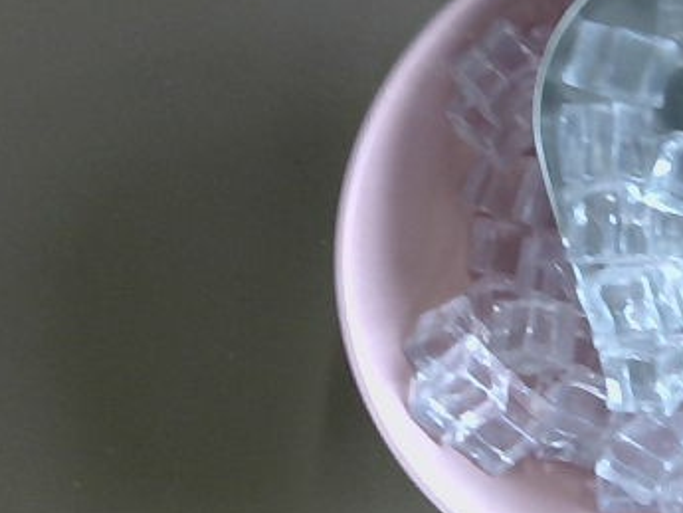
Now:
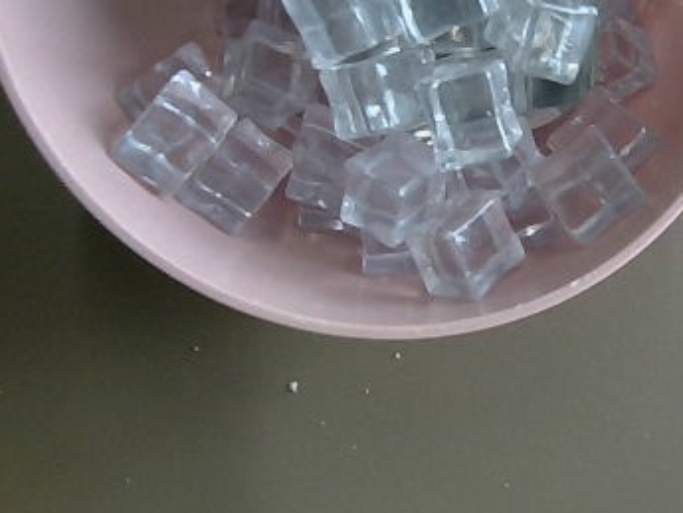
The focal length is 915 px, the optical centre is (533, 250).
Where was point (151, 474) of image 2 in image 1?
out of view
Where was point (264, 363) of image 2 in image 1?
out of view
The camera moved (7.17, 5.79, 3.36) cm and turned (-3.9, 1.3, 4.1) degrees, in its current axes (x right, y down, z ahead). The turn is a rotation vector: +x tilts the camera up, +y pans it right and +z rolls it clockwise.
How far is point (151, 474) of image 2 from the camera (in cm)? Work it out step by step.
In image 1: out of view, so can't triangulate
Depth ≈ 32.0 cm
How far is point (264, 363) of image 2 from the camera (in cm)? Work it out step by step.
In image 1: out of view, so can't triangulate
Depth ≈ 32.4 cm
